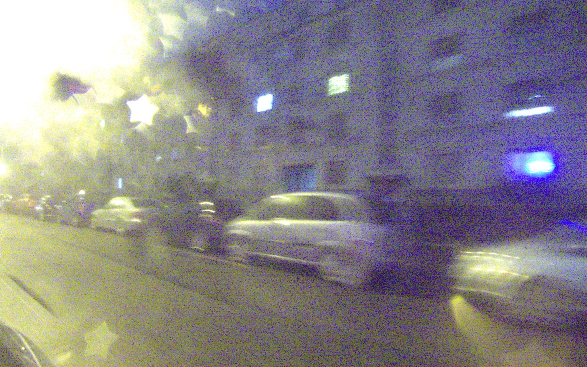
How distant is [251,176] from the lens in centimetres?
2719

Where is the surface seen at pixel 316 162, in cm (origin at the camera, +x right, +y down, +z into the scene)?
(159, -139, 2275)

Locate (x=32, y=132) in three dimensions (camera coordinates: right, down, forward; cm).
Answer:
(-3221, -611, 4113)

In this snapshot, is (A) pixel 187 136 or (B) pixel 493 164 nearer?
(B) pixel 493 164

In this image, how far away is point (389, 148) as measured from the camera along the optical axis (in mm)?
22681

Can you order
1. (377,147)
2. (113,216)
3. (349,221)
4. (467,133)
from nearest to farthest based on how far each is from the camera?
(349,221), (113,216), (467,133), (377,147)

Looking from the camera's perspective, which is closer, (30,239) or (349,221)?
(349,221)

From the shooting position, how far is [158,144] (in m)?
38.0

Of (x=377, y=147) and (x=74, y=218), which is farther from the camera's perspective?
(x=377, y=147)

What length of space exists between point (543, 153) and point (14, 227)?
2410 centimetres

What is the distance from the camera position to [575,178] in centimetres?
1380

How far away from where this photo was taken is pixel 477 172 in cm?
1618

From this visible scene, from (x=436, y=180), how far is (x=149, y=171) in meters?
32.7

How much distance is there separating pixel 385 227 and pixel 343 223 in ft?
2.20

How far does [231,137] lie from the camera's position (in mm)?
29517

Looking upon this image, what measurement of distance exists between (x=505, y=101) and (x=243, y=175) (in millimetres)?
18844

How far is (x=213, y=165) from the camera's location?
3135 centimetres

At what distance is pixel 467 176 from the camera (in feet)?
54.1

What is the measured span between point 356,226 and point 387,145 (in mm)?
18248

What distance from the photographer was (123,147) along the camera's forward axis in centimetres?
4441

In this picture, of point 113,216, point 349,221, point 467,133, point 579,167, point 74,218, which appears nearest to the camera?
point 349,221

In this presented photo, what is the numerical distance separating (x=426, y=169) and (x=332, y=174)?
20.5 ft

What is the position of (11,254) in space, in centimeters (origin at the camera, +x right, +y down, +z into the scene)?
(-671, 164, 790)
